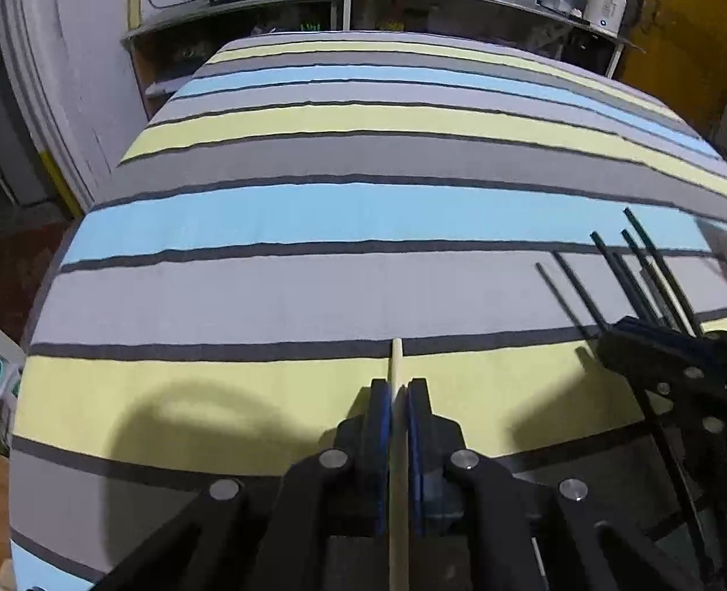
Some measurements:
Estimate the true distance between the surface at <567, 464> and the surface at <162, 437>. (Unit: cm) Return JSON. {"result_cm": 15.6}
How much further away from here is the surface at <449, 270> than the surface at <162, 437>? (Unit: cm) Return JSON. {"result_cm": 4.5}
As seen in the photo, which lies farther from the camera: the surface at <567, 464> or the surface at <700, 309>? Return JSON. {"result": "surface at <700, 309>"}
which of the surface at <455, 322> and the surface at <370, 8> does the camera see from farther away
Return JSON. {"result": "surface at <370, 8>"}
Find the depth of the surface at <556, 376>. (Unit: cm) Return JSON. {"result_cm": 13.0}
